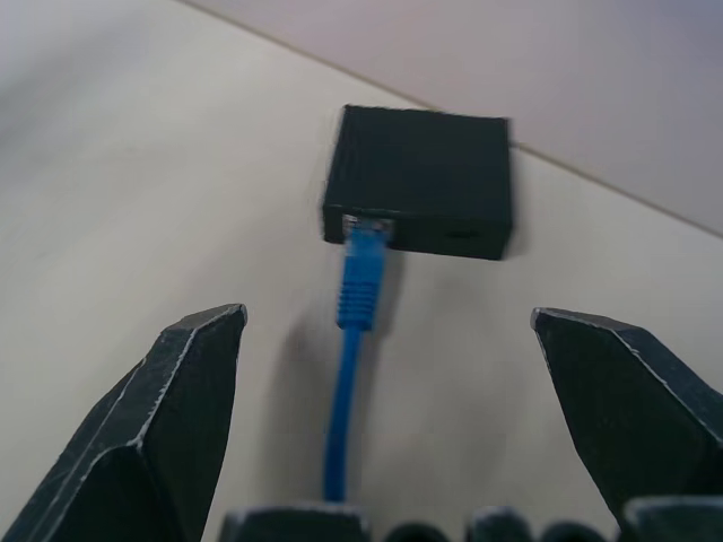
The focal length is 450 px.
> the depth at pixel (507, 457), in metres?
about 0.104 metres
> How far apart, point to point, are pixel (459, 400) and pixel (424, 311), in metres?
about 0.027 metres
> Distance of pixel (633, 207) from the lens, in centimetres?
about 15.3 centimetres
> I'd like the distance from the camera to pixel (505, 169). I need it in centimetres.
about 14.4 centimetres
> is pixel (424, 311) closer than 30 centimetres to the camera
yes
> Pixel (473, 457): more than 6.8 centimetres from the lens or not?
yes
